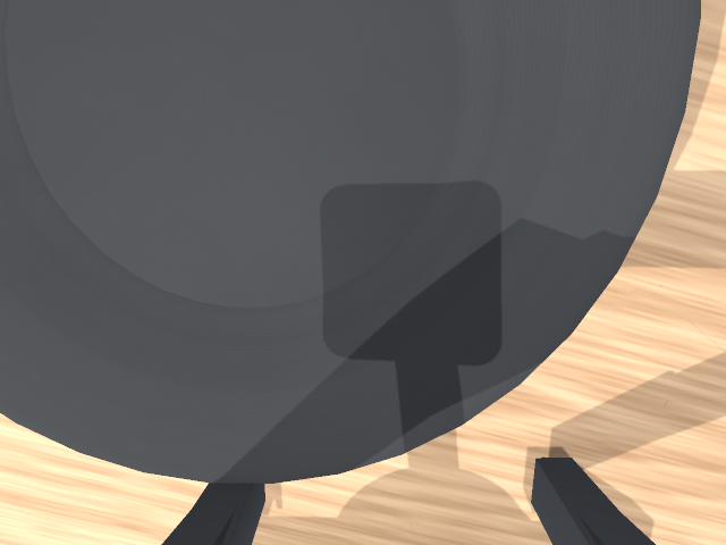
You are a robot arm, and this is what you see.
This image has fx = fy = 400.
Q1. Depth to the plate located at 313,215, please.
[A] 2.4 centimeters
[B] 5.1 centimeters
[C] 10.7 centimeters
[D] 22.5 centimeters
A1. [C] 10.7 centimeters

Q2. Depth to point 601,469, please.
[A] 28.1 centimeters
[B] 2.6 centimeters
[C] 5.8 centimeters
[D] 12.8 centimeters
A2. [D] 12.8 centimeters

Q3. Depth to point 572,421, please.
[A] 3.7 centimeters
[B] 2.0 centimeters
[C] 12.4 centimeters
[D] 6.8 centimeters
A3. [C] 12.4 centimeters

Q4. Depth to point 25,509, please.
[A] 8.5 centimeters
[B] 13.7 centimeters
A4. [B] 13.7 centimeters

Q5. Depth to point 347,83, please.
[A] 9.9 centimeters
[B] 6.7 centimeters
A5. [A] 9.9 centimeters

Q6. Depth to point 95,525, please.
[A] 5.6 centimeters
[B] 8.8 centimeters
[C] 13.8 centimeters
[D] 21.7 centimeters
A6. [C] 13.8 centimeters

